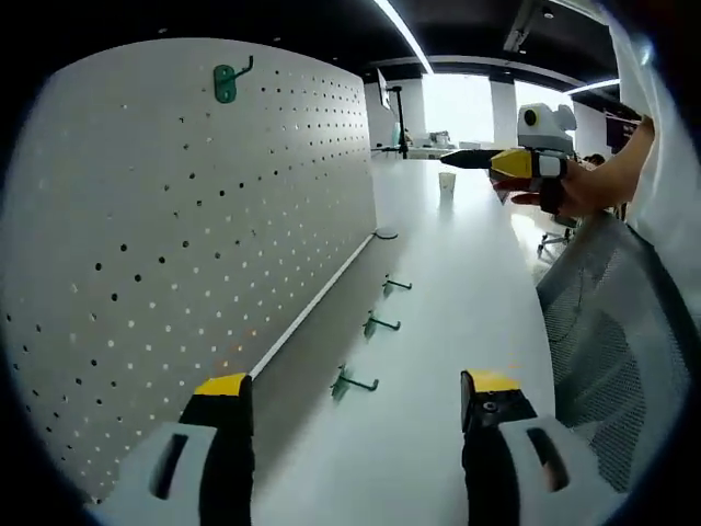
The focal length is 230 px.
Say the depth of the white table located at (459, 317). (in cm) 29.4
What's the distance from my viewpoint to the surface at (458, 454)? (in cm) 14.4
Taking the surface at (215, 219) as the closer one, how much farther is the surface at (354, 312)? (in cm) 15.2
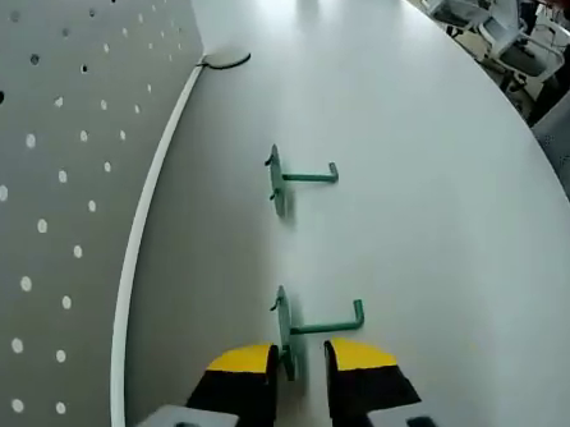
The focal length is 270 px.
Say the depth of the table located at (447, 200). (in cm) 15.5
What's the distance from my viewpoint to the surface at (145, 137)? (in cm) 17.0
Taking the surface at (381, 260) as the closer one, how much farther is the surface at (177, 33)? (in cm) 5.9
